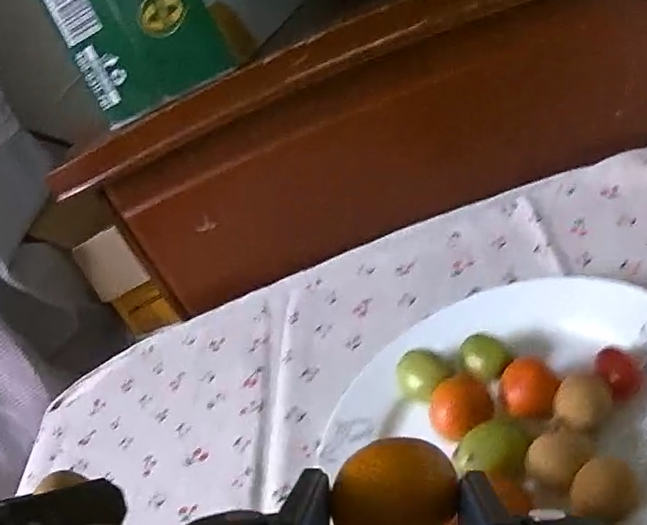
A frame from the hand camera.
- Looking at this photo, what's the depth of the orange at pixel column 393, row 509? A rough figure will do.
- I'd estimate 13 cm.
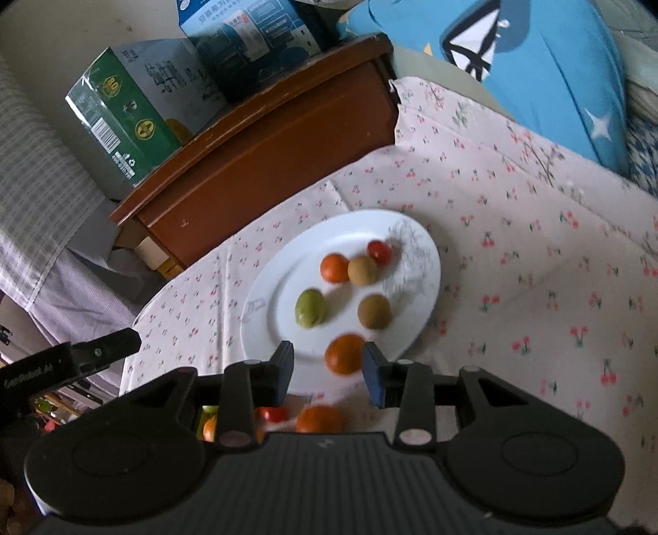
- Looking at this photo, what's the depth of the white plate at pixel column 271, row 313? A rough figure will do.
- I'd estimate 31 cm.
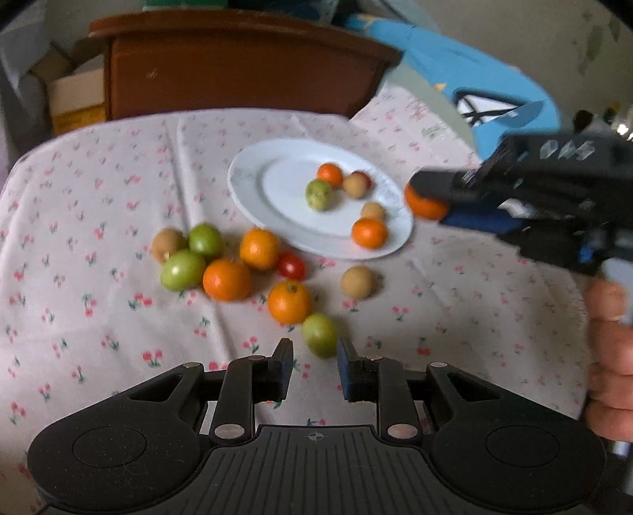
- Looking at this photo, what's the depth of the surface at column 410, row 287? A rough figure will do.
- I'd estimate 26 cm.
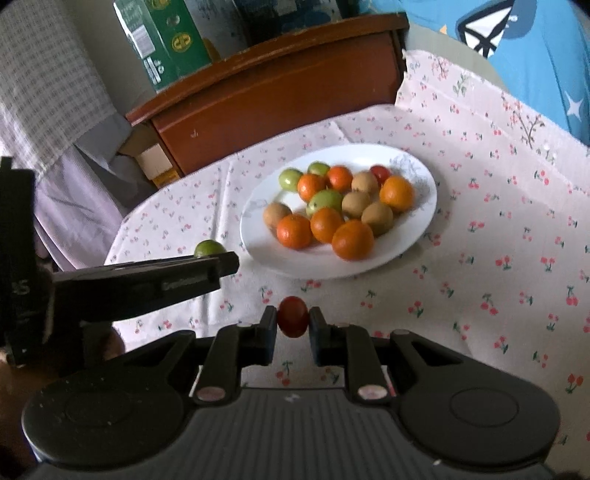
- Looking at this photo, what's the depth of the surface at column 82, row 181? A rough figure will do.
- I'd estimate 49 cm.
